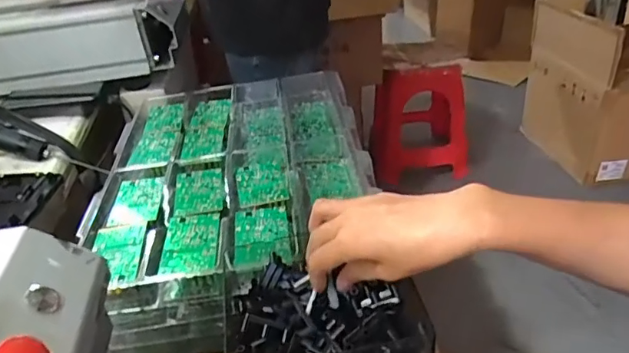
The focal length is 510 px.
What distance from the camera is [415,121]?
2029mm

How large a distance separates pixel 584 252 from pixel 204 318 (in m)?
0.39

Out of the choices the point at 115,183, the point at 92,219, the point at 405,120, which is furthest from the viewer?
the point at 405,120

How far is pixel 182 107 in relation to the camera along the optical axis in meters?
0.88

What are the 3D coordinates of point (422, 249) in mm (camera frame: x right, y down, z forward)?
(80, 55, 378)

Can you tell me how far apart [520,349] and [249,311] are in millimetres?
1086

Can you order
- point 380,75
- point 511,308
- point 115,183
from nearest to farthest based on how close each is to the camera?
point 115,183 < point 511,308 < point 380,75

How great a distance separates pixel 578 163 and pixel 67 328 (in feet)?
5.85

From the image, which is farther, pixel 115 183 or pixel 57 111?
pixel 57 111

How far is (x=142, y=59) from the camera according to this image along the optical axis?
2.957 ft

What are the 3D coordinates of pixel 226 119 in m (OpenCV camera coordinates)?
(-0.142, -0.092, 0.819)

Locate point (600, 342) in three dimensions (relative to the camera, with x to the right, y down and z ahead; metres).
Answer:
(0.708, 0.412, 1.258)

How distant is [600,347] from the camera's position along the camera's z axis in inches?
49.48

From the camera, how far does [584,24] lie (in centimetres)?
149.4

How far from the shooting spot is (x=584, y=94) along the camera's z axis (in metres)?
1.66

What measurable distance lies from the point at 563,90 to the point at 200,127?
1390mm

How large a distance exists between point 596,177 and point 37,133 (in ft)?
5.56

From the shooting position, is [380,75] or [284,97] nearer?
[284,97]

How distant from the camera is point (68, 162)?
764mm

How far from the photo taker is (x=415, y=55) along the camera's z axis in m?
1.71

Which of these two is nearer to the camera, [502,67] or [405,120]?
[405,120]

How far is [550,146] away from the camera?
179.3 centimetres

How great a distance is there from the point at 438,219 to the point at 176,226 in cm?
33.9
